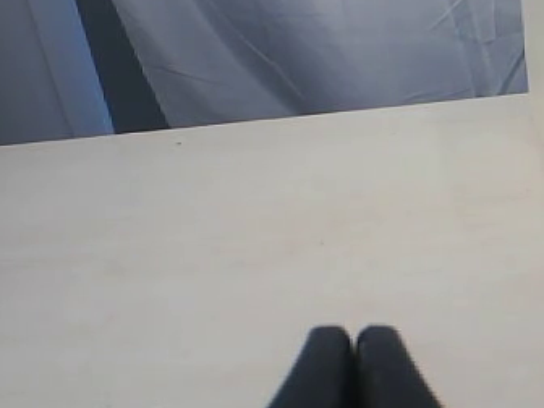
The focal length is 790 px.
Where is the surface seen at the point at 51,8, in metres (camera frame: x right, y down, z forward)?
(-0.267, -0.238, 0.994)

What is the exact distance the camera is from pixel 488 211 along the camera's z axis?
0.52 metres

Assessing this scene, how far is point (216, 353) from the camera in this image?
0.44 meters

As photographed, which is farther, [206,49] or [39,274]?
[206,49]

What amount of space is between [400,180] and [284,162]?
0.332 ft

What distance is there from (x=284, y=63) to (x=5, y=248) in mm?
434

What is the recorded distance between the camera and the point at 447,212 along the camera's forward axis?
52.3 centimetres

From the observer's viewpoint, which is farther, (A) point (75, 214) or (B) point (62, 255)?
(A) point (75, 214)

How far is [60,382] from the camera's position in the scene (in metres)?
0.44

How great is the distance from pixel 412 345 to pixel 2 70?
797 millimetres

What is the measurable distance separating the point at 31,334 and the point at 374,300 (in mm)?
201

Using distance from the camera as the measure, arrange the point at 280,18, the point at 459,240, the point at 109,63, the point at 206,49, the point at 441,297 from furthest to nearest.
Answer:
the point at 109,63 → the point at 206,49 → the point at 280,18 → the point at 459,240 → the point at 441,297

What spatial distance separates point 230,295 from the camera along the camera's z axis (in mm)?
485

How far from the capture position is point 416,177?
571 millimetres

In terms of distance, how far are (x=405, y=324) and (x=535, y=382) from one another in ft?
0.26

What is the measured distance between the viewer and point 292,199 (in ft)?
1.88

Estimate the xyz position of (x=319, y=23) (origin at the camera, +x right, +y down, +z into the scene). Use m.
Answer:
(0.051, -0.195, 0.850)

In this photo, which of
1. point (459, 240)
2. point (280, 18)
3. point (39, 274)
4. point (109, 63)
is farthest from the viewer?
point (109, 63)

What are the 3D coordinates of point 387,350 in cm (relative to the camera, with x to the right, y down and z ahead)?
(1.5, 2.0, 10.6)

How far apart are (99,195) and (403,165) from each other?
0.765 ft

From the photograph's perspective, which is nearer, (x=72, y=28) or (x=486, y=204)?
(x=486, y=204)

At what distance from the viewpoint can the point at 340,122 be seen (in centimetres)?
67.5

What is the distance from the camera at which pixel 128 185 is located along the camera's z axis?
24.96 inches
